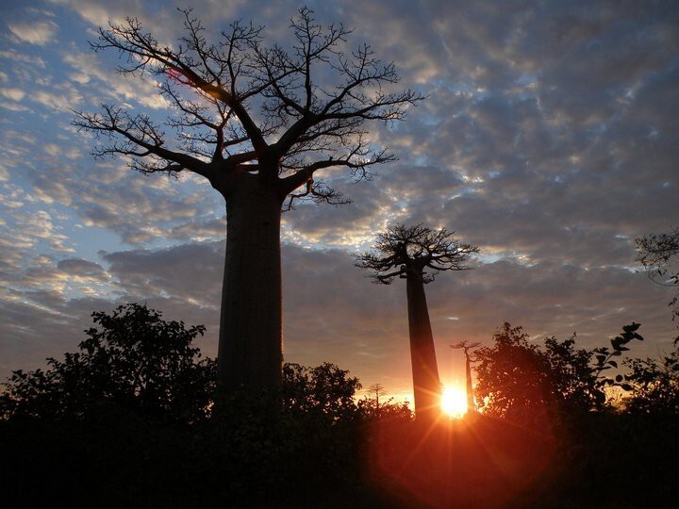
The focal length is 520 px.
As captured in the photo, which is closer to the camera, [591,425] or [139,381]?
[591,425]

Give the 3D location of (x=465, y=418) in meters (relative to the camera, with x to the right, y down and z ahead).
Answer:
(2.48, 3.24, 10.22)

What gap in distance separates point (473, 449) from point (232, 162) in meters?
6.05

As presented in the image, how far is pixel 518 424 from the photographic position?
774 cm

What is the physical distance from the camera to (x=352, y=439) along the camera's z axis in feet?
18.3

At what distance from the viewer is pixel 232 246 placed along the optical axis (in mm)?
7660

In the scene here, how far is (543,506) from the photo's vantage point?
15.7ft

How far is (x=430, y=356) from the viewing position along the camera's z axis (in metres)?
15.1

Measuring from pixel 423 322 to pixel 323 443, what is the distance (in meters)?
10.6

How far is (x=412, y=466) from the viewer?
21.5ft

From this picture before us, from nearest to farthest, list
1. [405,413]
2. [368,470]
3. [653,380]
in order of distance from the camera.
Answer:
[653,380] → [368,470] → [405,413]

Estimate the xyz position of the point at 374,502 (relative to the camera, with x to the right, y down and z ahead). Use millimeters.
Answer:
(330, 2321, 4852)

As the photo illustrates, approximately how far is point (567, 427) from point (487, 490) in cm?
118

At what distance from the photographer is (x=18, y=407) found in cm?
584

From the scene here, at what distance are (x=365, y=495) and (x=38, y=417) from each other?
12.2 feet

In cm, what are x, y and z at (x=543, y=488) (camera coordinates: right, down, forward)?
(210, 241, 534)

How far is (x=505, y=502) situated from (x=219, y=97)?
6.86m

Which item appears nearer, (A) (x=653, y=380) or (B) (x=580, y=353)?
(A) (x=653, y=380)

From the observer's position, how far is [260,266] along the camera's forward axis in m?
7.45

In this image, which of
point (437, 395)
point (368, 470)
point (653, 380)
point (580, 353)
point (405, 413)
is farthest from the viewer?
point (437, 395)

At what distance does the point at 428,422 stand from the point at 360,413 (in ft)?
17.4

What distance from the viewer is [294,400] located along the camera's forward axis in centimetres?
579
